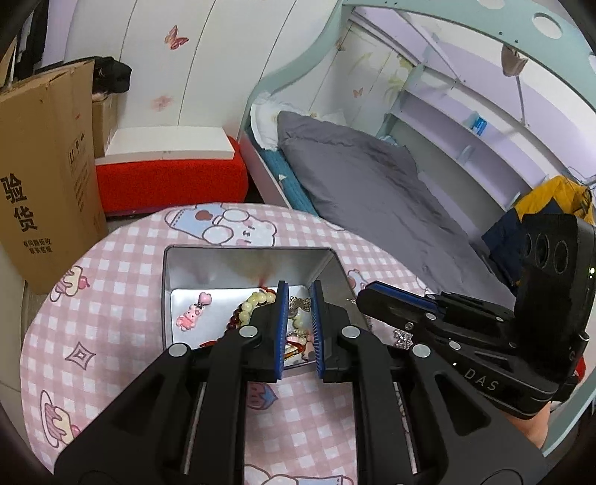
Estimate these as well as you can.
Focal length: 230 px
### In this image, is the surface at (x=470, y=252) over 75 cm away from the camera?
yes

### Of the surface at (x=311, y=216) and the surface at (x=302, y=152), which sits deeper in the scene?
the surface at (x=302, y=152)

### Distance from camera to the surface at (x=433, y=177) minus distance to the surface at (x=440, y=281): what is it in centimeters?
approximately 75.1 cm

### How far do you reckon the surface at (x=311, y=216) is from the surface at (x=433, y=177) in centimeters?
approximately 154.0 cm

